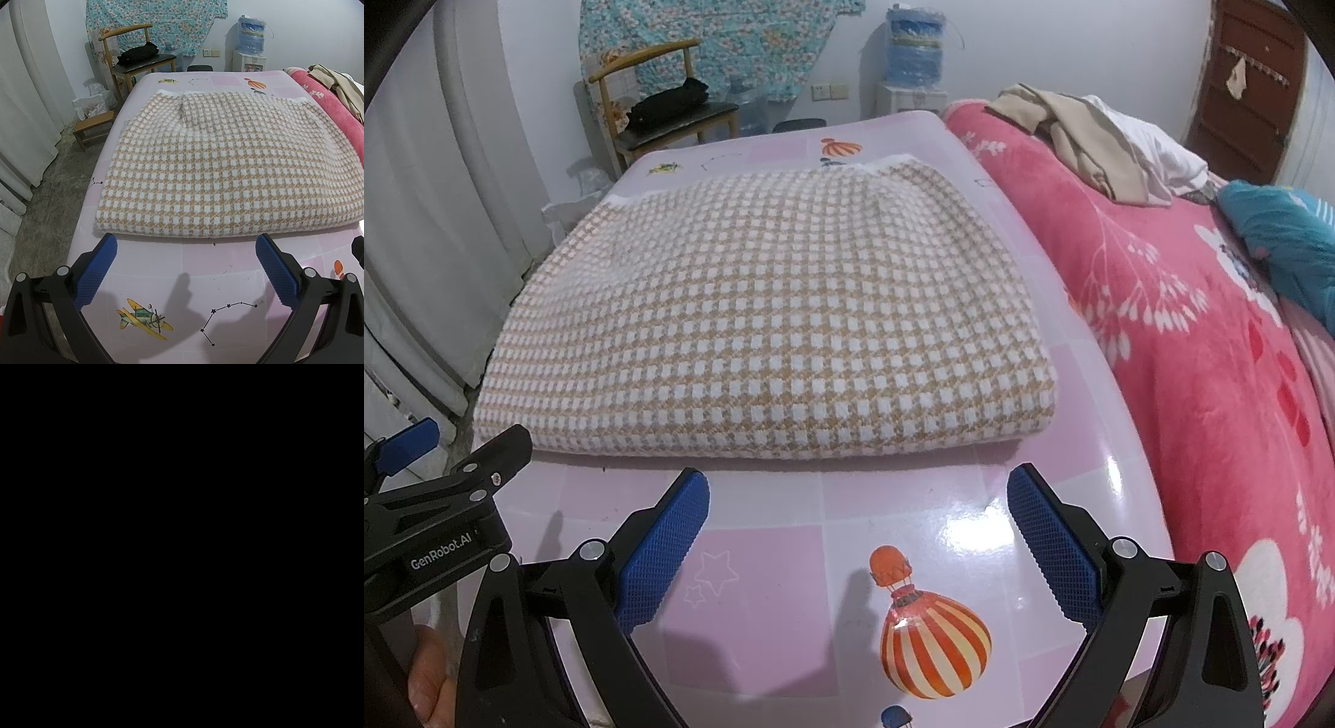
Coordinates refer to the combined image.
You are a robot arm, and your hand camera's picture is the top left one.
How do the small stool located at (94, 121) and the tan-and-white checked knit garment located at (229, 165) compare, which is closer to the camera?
The tan-and-white checked knit garment is in front.
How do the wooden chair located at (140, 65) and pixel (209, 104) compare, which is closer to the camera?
Pixel (209, 104) is in front.
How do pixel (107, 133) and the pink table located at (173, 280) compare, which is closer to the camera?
The pink table located at (173, 280) is in front.
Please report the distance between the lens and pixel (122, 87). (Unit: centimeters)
Roughly 136.4 centimeters.
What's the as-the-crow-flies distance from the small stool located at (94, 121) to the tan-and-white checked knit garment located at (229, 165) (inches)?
I get 40.7 inches.
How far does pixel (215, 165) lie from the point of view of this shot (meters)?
Estimated at 0.196 meters.
